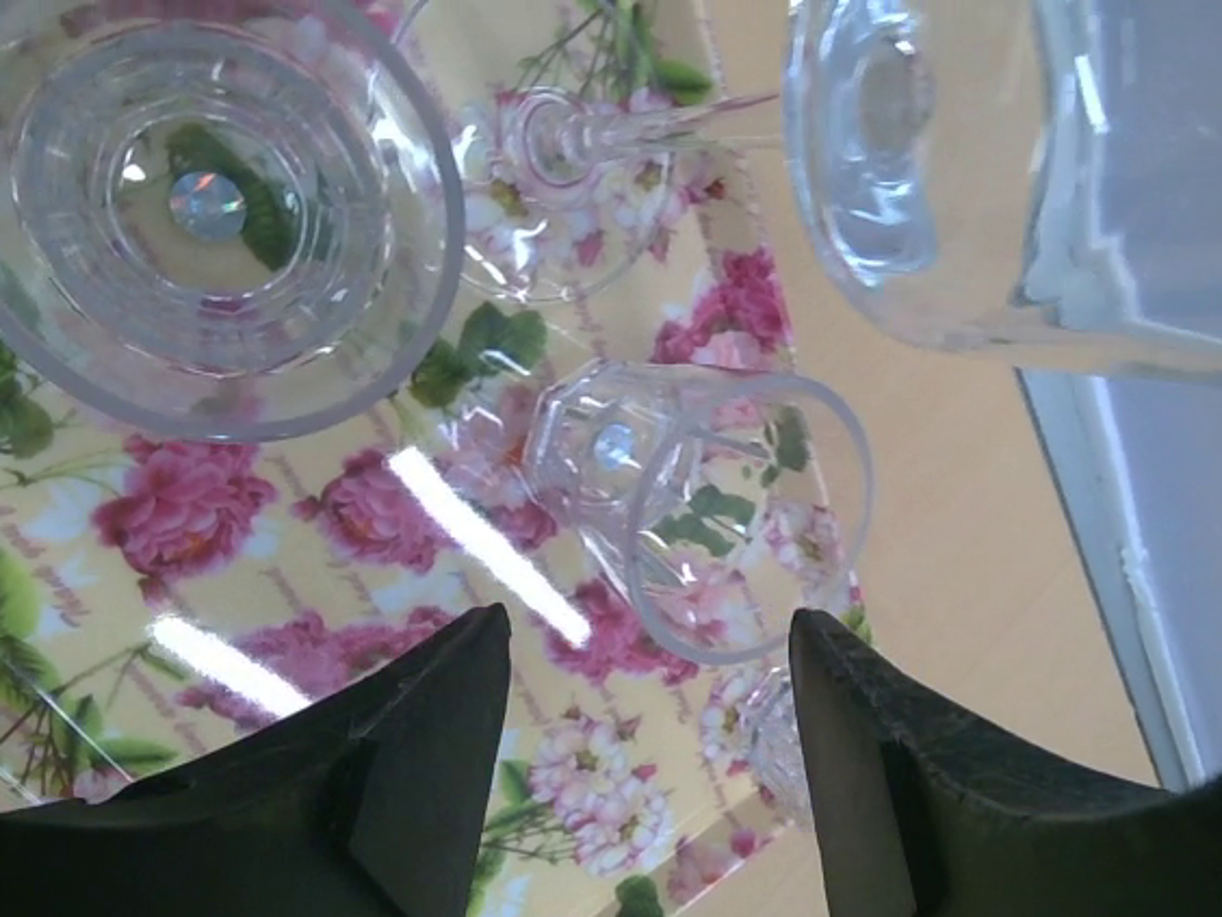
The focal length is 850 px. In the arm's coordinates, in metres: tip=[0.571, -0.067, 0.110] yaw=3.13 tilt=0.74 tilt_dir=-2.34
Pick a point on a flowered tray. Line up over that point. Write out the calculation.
Flowered tray: pixel (128, 543)
Going straight down, the gripper lands at: (481, 490)
Error right in the image: about -0.079 m
Error up in the image: about 0.002 m
Image right, in the arm's axes = (cos(yaw), sin(yaw)) = (cos(3.13), sin(3.13)) = (-1.000, 0.012)
Image up, in the arm's axes = (-sin(yaw), cos(yaw)) = (-0.012, -1.000)
Move = error right * image right + error up * image up = -0.079 * (-1.000, 0.012) + 0.002 * (-0.012, -1.000) = (0.079, -0.003) m
New position = tip + move = (0.571, -0.067) + (0.079, -0.003) = (0.650, -0.070) m
Length of the move = sqrt(0.079^2 + (-0.003)^2) = 0.079 m
Lined up before moving (within 0.02 m)? 0.079 >= 0.02, so no
